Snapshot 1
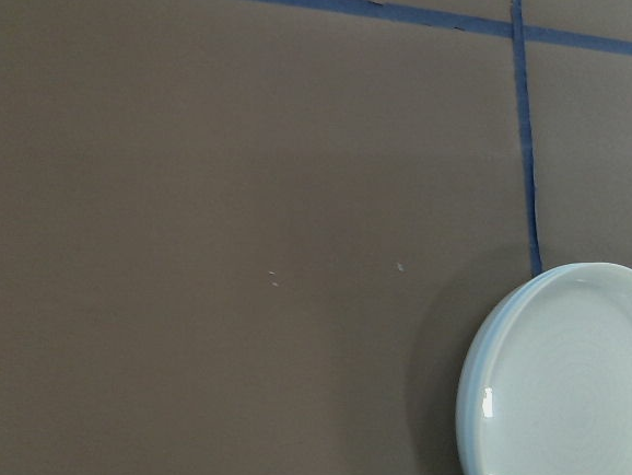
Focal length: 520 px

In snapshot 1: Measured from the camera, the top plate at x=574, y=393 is 317 millimetres away.
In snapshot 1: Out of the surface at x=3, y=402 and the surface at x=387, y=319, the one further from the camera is the surface at x=387, y=319.
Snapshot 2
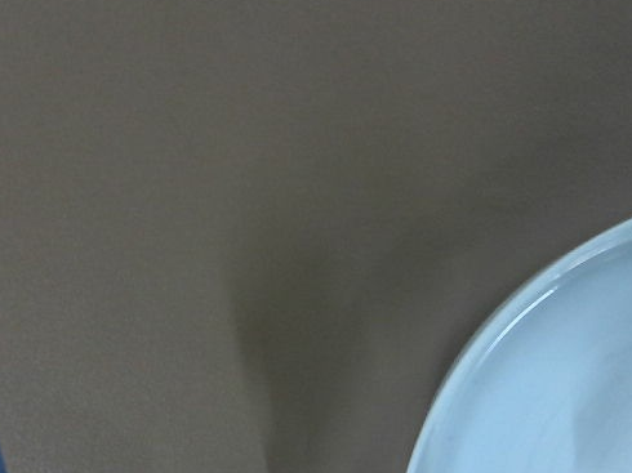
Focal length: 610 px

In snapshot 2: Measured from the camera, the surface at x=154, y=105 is 157 millimetres away.
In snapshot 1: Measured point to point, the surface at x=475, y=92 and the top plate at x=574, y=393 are 196 millimetres apart.
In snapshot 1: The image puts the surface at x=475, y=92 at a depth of 320 millimetres.
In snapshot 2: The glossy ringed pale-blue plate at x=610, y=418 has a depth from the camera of 169 millimetres.
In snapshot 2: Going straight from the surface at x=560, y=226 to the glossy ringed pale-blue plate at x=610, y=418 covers 58 millimetres.
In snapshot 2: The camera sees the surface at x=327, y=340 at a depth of 168 millimetres.
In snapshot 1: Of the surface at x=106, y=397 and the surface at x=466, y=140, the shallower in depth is the surface at x=106, y=397.
